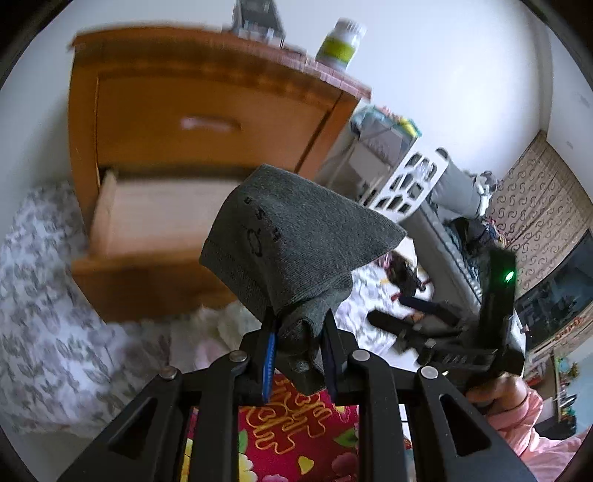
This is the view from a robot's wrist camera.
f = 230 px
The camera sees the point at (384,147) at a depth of 74.1cm.
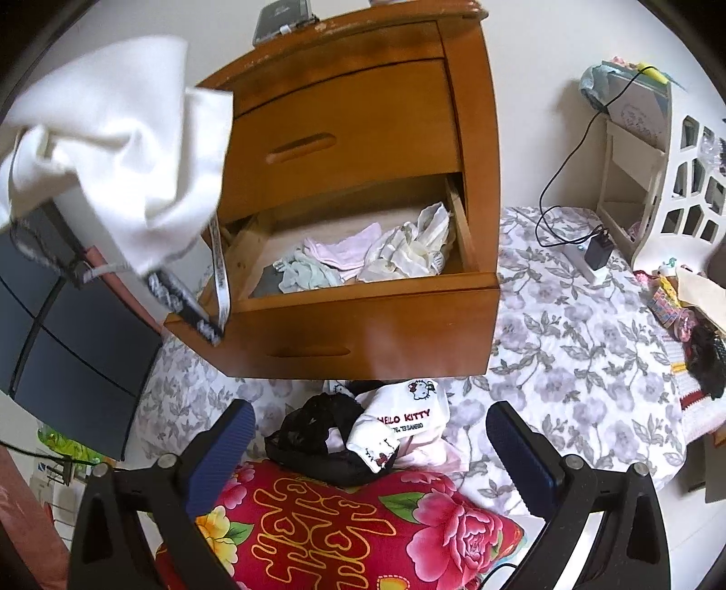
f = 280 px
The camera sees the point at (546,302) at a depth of 44.5cm.
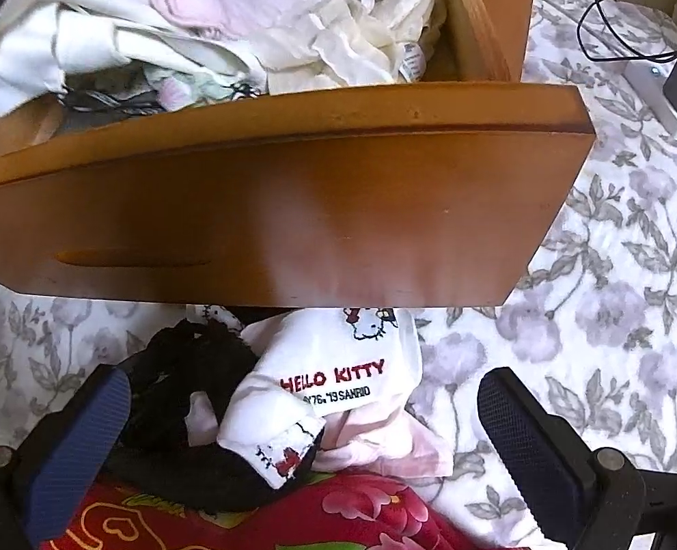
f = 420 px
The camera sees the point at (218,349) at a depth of 27.6cm.
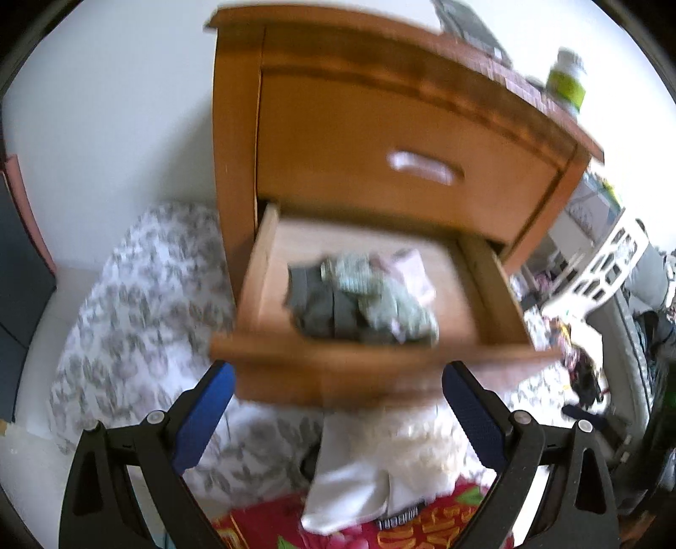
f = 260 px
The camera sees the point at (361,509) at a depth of 18.0cm.
